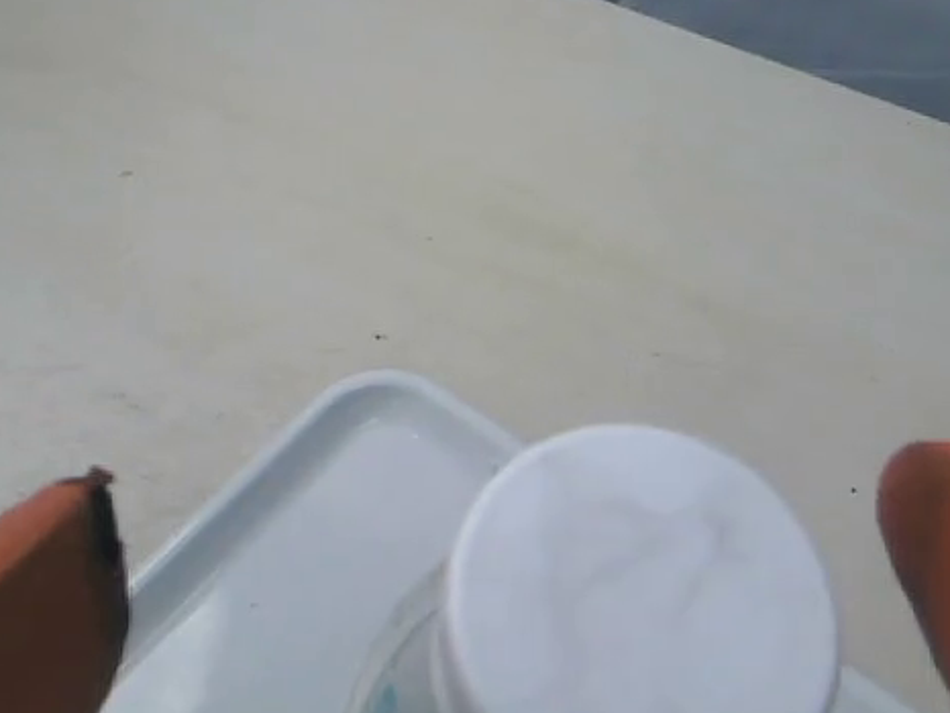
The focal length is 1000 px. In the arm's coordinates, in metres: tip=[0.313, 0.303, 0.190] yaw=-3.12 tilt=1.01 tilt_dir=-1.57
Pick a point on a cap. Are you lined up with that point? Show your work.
Cap: at (637, 604)
Where the gripper would land if lowered vertically: (526, 550)
Gap right in the picture ≈ 0.008 m
Gap up in the picture ≈ -0.014 m
Picture right, in the arm's axes = (cos(yaw), sin(yaw)) = (cos(-3.12), sin(-3.12)) = (-1.000, -0.022)
Picture up, in the arm's axes = (-sin(yaw), cos(yaw)) = (0.022, -1.000)
Move = gap right * picture right + gap up * picture up = 0.008 * (-1.000, -0.022) + (-0.014) * (0.022, -1.000) = (-0.008, 0.014) m
Goal = tip + move = (0.313, 0.303) + (-0.008, 0.014) = (0.305, 0.317) m
Length of the move = sqrt((-0.008)^2 + 0.014^2) = 0.016 m
Lined up (within 0.02 m)? 0.016 < 0.02, so yes
